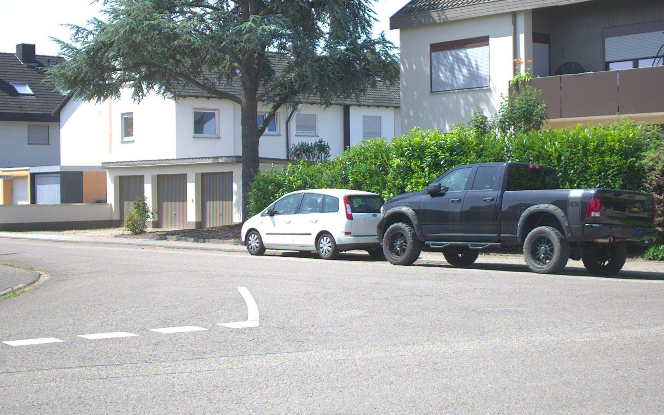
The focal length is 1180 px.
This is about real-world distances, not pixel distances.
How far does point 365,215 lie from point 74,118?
4103 centimetres

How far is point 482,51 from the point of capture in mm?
35341

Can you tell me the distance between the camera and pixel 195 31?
34.2m

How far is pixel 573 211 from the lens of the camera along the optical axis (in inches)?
813

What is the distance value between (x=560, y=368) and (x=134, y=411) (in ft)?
11.3

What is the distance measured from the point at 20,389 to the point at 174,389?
1122 mm

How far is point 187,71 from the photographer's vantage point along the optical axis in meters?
38.9

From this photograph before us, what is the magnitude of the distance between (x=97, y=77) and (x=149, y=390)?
3134cm

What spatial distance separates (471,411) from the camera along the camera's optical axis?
7.45m

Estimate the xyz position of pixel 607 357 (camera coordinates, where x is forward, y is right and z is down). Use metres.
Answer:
(9.70, 2.28, 1.26)

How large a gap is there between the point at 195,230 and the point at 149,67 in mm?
5594

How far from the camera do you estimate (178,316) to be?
13746mm

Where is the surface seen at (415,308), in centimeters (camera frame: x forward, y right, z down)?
(1410, 102, 124)

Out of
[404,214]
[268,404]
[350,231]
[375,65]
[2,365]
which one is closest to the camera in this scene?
[268,404]

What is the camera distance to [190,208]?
1816 inches

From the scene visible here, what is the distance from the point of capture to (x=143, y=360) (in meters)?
9.98

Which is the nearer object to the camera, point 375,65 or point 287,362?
point 287,362

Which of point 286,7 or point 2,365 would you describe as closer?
point 2,365

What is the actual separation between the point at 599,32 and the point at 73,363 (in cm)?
2639

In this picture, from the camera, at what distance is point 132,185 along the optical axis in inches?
1946

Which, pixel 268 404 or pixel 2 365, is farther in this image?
pixel 2 365

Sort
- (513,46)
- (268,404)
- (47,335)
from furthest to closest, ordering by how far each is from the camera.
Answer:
(513,46)
(47,335)
(268,404)

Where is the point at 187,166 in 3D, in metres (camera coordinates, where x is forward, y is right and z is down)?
(45.65, -5.46, -1.41)
